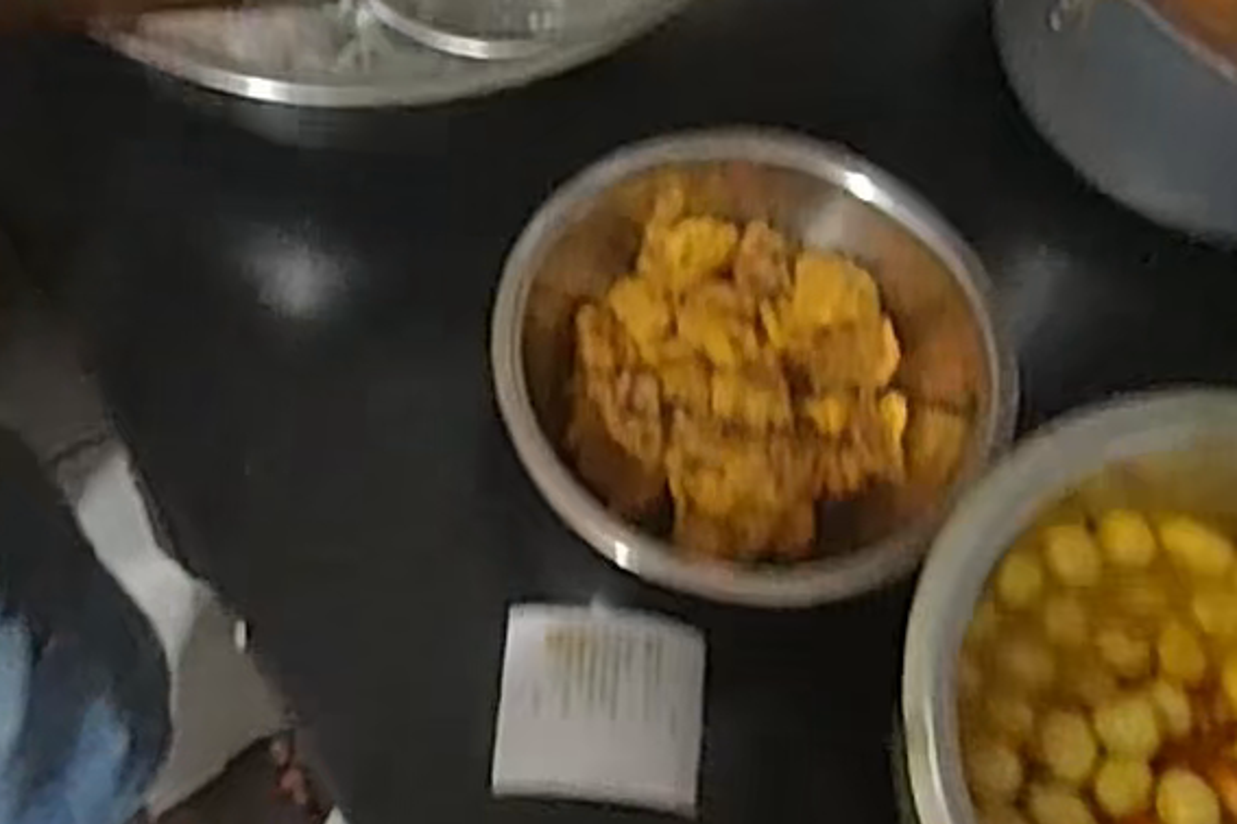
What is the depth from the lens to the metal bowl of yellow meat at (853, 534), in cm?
62.6
